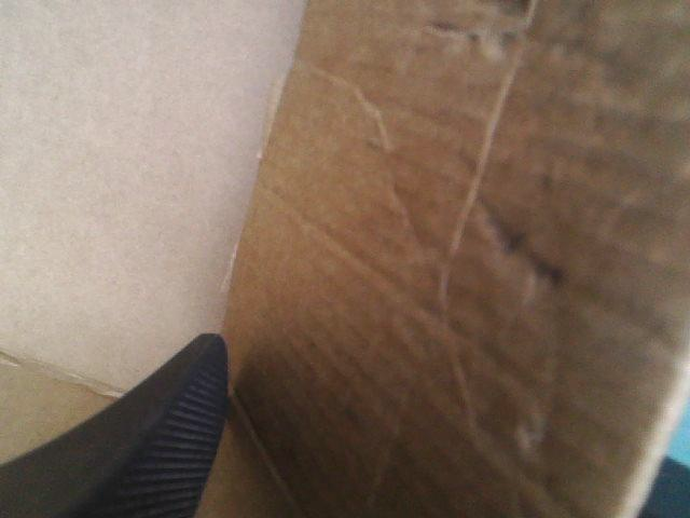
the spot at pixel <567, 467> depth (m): 0.066
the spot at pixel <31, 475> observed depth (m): 0.066
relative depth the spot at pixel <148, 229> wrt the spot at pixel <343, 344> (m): 0.067
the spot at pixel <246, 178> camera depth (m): 0.165
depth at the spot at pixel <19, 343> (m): 0.184
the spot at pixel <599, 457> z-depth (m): 0.063
